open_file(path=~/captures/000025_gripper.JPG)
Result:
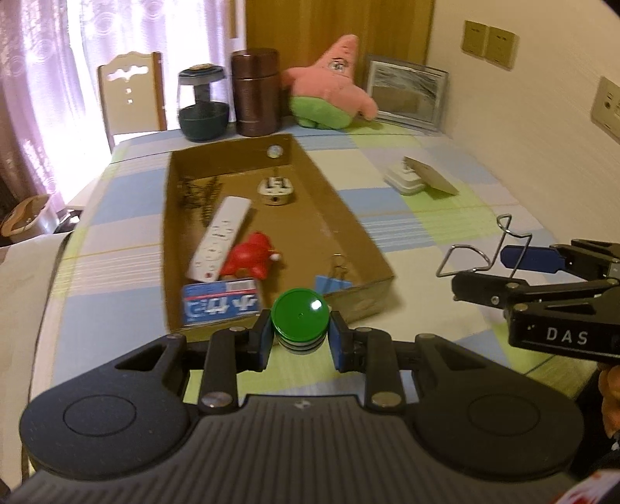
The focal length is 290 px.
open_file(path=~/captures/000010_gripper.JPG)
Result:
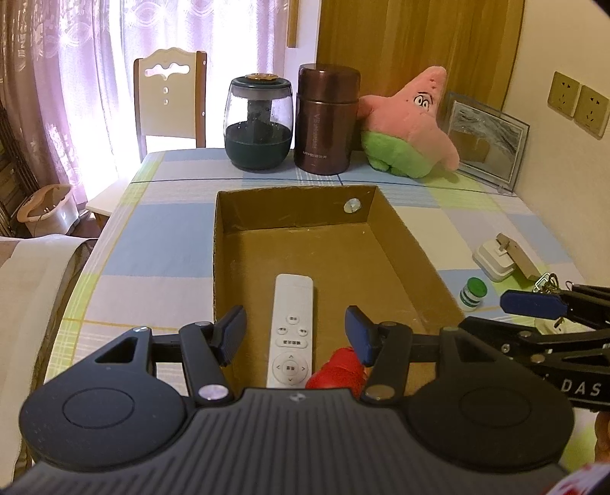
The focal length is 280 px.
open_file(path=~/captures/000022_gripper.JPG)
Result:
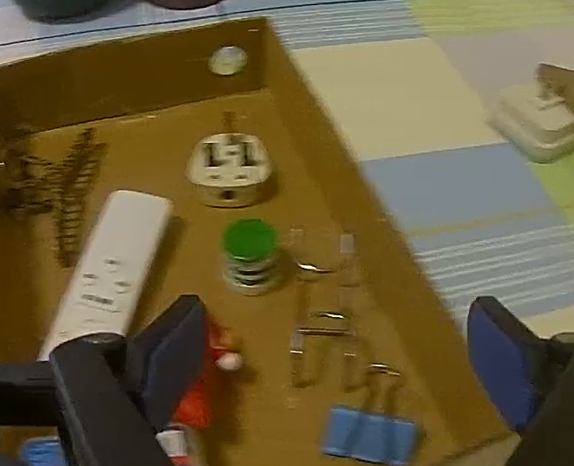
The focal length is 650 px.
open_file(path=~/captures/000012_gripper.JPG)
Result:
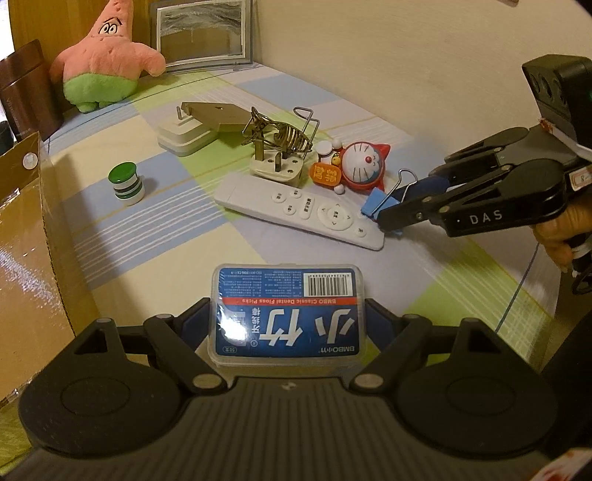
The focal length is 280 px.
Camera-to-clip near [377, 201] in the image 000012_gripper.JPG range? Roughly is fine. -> 22 centimetres.
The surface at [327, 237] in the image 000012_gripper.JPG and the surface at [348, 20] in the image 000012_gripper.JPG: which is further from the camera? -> The surface at [348, 20] in the image 000012_gripper.JPG.
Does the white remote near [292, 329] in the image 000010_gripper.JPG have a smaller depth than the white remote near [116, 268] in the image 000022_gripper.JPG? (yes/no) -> Yes.
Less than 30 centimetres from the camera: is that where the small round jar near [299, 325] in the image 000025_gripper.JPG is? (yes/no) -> Yes.
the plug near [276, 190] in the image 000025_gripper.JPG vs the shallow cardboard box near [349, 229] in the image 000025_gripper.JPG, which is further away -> The plug.
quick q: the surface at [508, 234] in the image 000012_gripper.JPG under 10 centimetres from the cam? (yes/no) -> No.
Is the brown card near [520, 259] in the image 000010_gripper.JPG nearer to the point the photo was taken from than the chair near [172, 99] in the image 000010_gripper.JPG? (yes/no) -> Yes.
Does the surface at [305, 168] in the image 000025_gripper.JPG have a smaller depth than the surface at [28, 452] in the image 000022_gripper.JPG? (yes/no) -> No.
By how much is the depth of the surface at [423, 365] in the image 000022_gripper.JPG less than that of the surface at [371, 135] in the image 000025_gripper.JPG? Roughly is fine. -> 31 centimetres.
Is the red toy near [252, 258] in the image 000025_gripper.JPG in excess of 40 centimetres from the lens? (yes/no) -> No.
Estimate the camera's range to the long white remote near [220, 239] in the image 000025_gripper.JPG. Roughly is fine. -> 36 centimetres.
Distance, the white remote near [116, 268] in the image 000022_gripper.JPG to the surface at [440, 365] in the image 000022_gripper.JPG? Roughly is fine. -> 18 centimetres.
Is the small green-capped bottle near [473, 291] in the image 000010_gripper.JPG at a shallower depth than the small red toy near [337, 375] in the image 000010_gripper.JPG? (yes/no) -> No.
